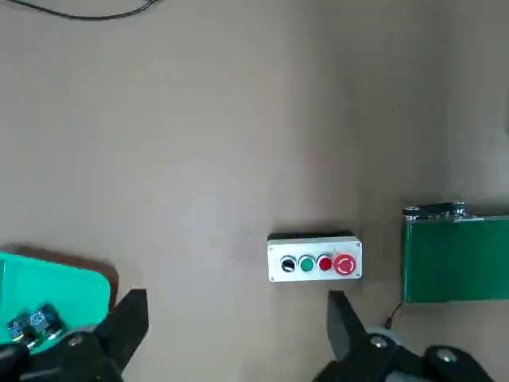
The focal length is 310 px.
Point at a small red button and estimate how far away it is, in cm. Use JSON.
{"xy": [345, 264], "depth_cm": 54.5}
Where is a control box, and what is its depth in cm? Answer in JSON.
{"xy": [297, 258], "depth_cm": 55.9}
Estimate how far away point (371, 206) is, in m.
0.607
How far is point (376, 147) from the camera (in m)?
0.589
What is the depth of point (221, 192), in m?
0.613
